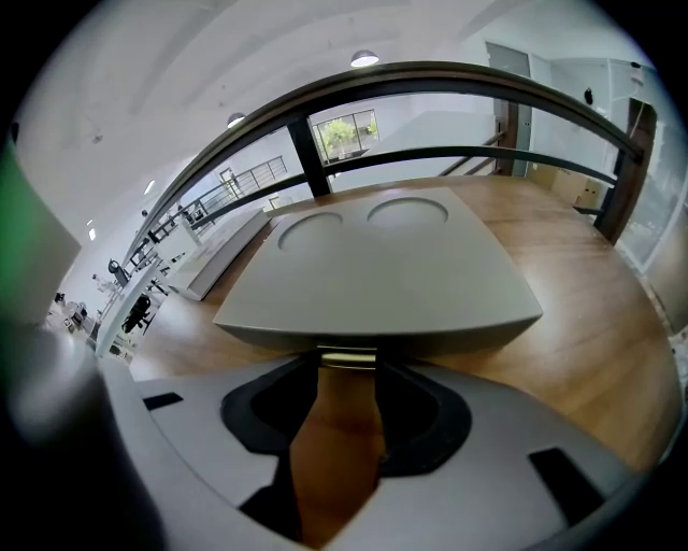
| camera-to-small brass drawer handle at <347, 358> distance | 96 millimeters. |
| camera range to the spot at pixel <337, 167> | 425 millimeters. |
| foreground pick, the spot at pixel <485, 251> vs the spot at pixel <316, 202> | The spot at pixel <485, 251>. |
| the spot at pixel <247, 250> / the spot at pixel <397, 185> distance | 376 millimeters. |
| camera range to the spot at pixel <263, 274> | 147 millimeters. |
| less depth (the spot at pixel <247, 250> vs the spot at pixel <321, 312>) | The spot at pixel <321, 312>. |
